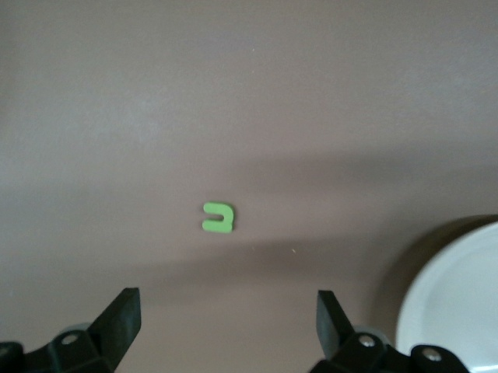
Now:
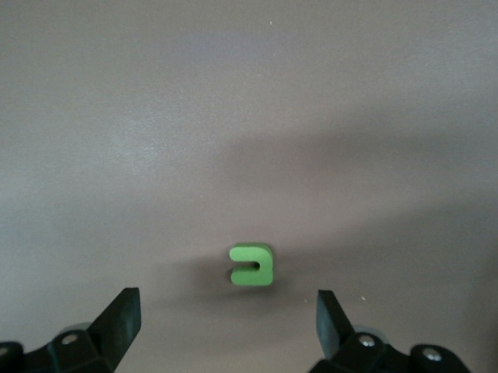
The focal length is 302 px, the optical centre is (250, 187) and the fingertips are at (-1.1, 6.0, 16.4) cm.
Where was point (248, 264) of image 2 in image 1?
[216, 217]
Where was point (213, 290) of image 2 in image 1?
[187, 233]
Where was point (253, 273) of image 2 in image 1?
[218, 223]
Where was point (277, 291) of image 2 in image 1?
[234, 239]
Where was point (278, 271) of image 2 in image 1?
[236, 224]
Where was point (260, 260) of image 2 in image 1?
[224, 214]
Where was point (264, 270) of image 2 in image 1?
[227, 221]
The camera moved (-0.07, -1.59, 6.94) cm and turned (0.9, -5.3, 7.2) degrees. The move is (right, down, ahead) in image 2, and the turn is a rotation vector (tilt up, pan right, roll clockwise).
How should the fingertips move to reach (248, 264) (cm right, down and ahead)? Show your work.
In image 1: (216, 217)
Lens distortion: small
With the camera's turn undone = (216, 217) rotated by (-0.9, 5.3, -7.2) degrees = (248, 224)
Shift in y = 224 - 264 = -40 px
Pixels from centre = 224 - 187 = 37 px
Depth = (focal length * move down - pixels from centre * move ahead) / shift = (302 * (-1.59) - 37 * 6.94) / (-40) = (-480.18 - 256.78) / (-40) = -736.96 / (-40) = 18.4 cm
Right of the camera = (x - centre x) * depth / focal length = (248 - 250) * 18.4 / 302 = -0.1 cm
Down from the camera = (y - centre y) * depth / focal length = (264 - 187) * 18.4 / 302 = 4.7 cm
Offset = (right, down, depth) - fingertips = (-0.1, 4.7, 18.4) - (-1.1, 6.0, 16.4) = (1.0, -1.3, 2.0) cm
Between the fingers? no
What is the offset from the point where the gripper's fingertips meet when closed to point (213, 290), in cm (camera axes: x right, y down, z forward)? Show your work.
In image 1: (187, 233)
Lens distortion: small
With the camera's turn undone = (187, 233) rotated by (-0.9, 5.3, -7.2) degrees = (222, 243)
Shift in y = 243 - 290 = -47 px
Pixels from centre = 243 - 187 = 56 px
Depth = (focal length * move down - pixels from centre * move ahead) / shift = (302 * (-1.59) - 56 * 6.94) / (-47) = (-480.18 - 388.64) / (-47) = -868.82 / (-47) = 18.5 cm
Right of the camera = (x - centre x) * depth / focal length = (213 - 250) * 18.5 / 302 = -2.3 cm
Down from the camera = (y - centre y) * depth / focal length = (290 - 187) * 18.5 / 302 = 6.3 cm
Offset = (right, down, depth) - fingertips = (-2.3, 6.3, 18.5) - (-1.1, 6.0, 16.4) = (-1.2, 0.3, 2.1) cm
Between the fingers? no
